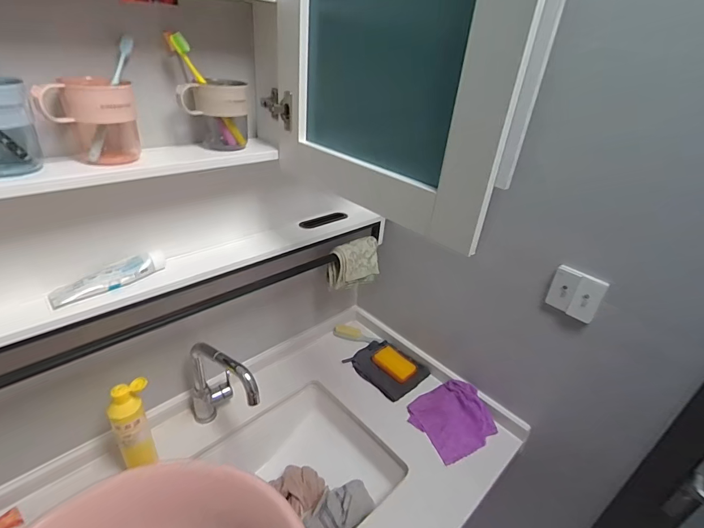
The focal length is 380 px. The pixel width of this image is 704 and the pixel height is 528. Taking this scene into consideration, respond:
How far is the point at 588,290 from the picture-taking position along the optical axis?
2.258 ft

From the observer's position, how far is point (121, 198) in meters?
0.694

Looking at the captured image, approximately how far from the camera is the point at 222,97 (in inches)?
23.60

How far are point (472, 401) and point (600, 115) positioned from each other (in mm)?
733

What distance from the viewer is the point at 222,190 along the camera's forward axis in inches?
29.66

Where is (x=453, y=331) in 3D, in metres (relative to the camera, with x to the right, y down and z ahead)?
(0.265, 0.175, 0.987)

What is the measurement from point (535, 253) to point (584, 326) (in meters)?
0.173

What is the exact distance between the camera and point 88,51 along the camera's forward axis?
0.505 m

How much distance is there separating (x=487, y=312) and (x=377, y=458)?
42.8 centimetres

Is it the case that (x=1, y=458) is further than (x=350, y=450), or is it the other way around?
(x=350, y=450)

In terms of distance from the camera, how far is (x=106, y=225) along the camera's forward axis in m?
0.694

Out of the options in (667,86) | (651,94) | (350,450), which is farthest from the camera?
(350,450)

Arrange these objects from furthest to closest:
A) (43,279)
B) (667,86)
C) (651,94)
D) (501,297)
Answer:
(501,297), (43,279), (651,94), (667,86)

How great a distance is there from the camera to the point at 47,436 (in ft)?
2.419

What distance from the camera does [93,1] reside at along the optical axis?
48.0 centimetres

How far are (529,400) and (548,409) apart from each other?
0.041 m

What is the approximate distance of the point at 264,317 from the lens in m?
1.004

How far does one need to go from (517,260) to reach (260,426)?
72.7 cm

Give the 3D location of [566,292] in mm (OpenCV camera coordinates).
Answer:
(400, 53, 705)

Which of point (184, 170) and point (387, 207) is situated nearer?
point (387, 207)

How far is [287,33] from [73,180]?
0.379 meters

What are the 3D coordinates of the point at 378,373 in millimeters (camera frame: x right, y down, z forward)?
(71, 291, 1005)

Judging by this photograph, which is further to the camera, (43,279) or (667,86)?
(43,279)
